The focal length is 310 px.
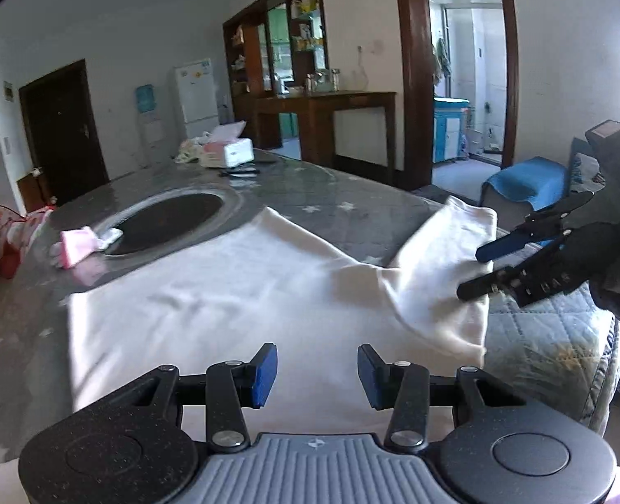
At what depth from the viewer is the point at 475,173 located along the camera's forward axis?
263.4cm

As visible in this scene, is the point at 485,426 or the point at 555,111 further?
the point at 555,111

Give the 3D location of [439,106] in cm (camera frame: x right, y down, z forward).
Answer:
(114.8, -133.3, 237.3)

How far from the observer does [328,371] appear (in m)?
0.186

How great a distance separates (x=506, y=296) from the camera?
0.765 feet

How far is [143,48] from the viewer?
3022mm

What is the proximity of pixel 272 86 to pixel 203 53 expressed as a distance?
1.169 metres

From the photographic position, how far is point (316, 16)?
236.3 cm

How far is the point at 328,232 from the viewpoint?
1.187 ft

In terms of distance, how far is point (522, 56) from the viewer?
43.45 inches

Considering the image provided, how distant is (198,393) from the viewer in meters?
0.086

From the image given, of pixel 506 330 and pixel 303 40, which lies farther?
pixel 303 40

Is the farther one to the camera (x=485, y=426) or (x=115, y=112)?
(x=115, y=112)

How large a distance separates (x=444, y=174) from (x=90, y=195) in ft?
8.916

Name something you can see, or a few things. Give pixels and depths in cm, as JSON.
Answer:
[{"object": "grey star-patterned bench", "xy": [315, 193], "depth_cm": 48.5}, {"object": "tissue box", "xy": [232, 150], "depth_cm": 67.6}, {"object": "white garment", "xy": [216, 291], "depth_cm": 27.2}, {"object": "pink folded cloth", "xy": [78, 250], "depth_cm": 37.6}]

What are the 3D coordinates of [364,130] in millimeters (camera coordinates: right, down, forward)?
(444, -1018, 2388)

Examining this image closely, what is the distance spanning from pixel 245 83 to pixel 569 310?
14.749ft

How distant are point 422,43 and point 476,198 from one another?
49.23 inches
